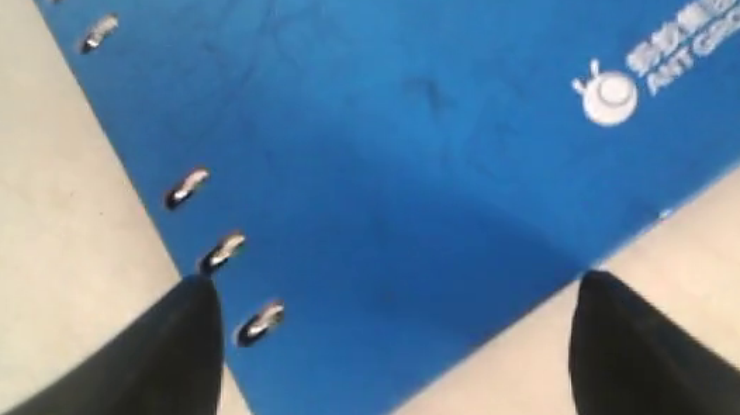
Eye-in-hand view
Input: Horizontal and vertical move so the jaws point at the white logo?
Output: Right by 41 mm, up by 33 mm
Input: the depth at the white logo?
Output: 131 mm
